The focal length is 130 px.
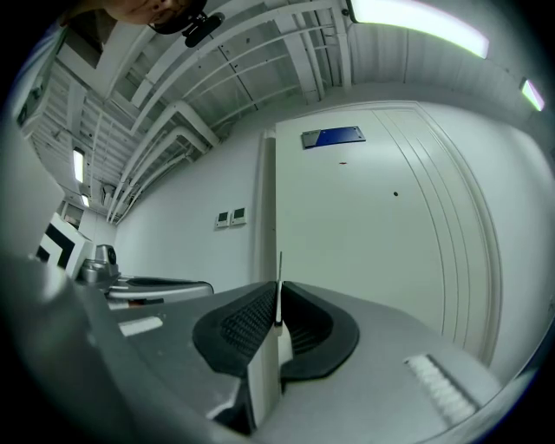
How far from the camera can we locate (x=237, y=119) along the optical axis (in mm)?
1045

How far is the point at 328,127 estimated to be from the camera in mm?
530

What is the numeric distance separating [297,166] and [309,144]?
13.0 cm

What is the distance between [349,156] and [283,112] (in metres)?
0.711

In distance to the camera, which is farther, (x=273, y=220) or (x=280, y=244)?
(x=273, y=220)

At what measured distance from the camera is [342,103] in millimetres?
619

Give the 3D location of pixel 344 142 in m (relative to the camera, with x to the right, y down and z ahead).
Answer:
(0.275, -0.323, 0.477)

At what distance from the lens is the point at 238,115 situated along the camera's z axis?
102.4 centimetres

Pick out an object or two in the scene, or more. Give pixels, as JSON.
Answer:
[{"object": "key", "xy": [279, 276]}]

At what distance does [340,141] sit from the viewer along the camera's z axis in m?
0.481

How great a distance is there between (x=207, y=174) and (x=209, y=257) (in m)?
0.617

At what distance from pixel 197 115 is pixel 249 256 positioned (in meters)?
1.043

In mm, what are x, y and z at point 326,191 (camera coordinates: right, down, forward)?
(160, -94, 431)

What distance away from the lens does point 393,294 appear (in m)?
0.271

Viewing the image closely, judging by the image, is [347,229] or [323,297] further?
[347,229]

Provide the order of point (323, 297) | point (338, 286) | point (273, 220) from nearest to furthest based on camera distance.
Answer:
1. point (323, 297)
2. point (338, 286)
3. point (273, 220)

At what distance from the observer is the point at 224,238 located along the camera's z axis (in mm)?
619

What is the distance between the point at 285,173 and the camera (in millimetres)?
503
